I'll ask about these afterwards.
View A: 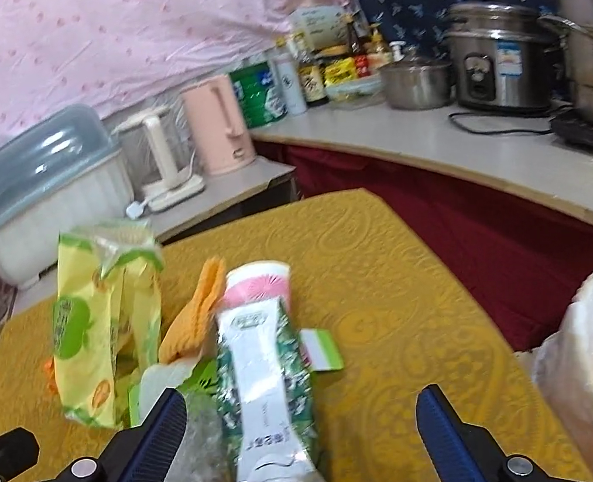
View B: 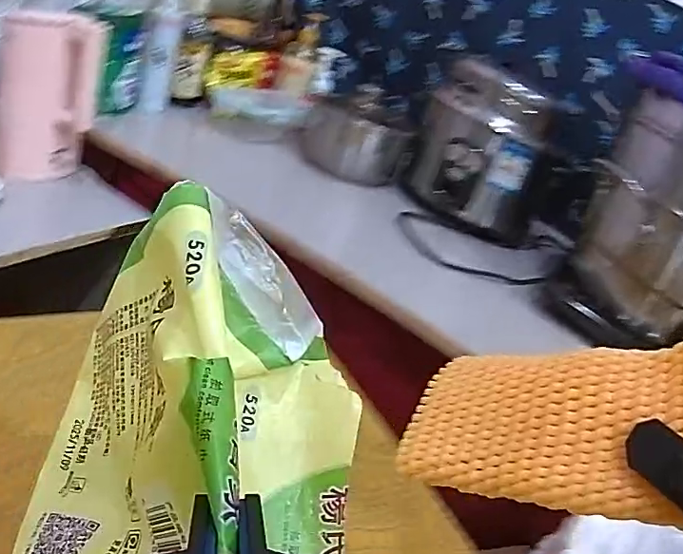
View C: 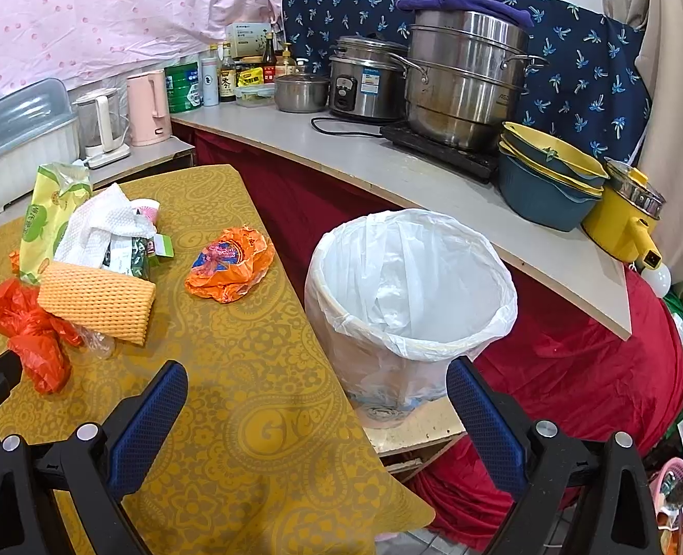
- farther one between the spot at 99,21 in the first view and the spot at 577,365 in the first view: the spot at 99,21 in the first view
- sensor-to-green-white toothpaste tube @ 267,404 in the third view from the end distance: 7.7 inches
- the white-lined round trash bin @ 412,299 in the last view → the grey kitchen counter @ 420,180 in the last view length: 8.7 inches
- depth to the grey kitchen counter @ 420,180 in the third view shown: 22.4 inches
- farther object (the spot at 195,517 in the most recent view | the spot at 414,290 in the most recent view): the spot at 414,290 in the most recent view
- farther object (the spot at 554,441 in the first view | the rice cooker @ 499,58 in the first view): the rice cooker @ 499,58 in the first view
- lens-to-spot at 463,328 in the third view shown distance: 18.0 inches
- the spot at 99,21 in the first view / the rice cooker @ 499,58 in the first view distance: 37.1 inches
